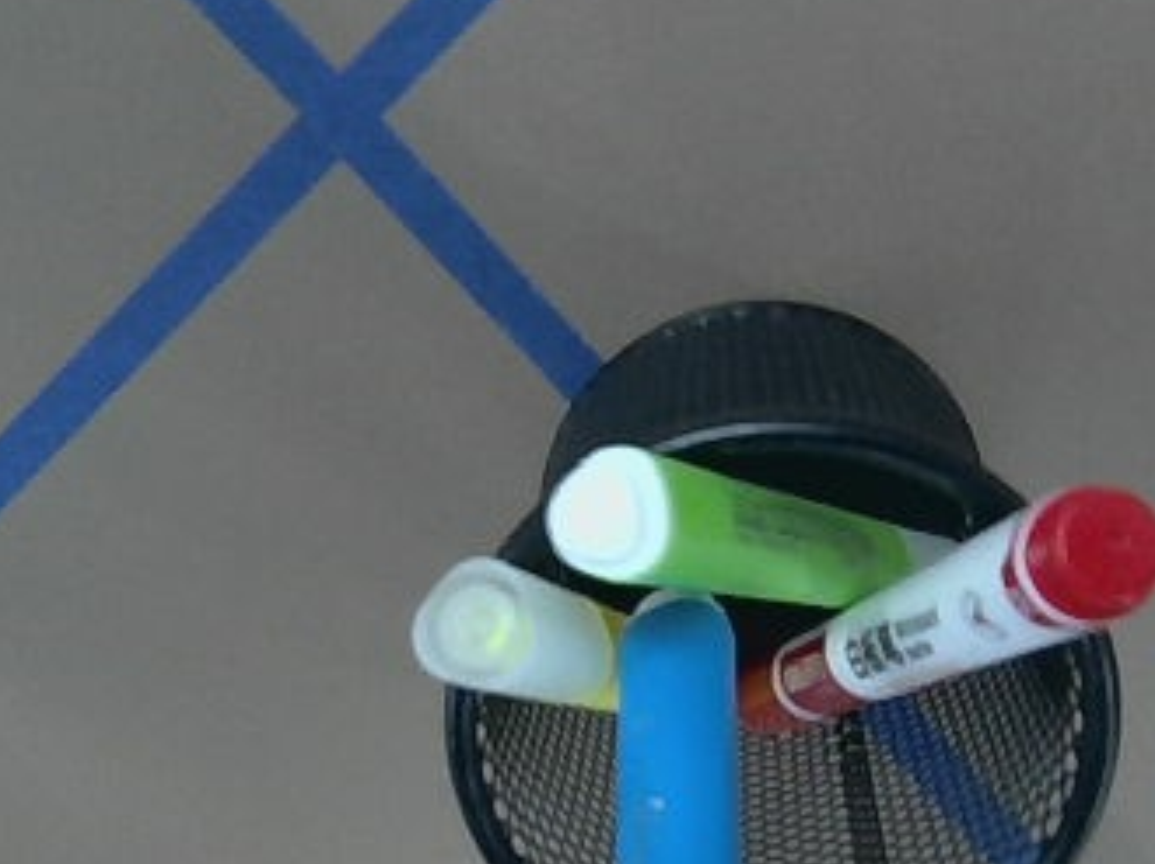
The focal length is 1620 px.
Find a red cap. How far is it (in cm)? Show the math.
Position in the image: (1097, 536)
Opposite edges: (1095, 487), (1095, 620)
Size in pixels = 620 - 487 = 133 px
Real size ≈ 1.4 cm
Distance = focal length * real size / size in pixels = 1620 * 1.4 / 133 = 17.1 cm
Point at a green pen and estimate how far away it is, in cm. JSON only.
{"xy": [649, 519], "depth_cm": 18.6}
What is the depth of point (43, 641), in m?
0.330
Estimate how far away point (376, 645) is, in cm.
32.2
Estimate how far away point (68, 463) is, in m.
0.313
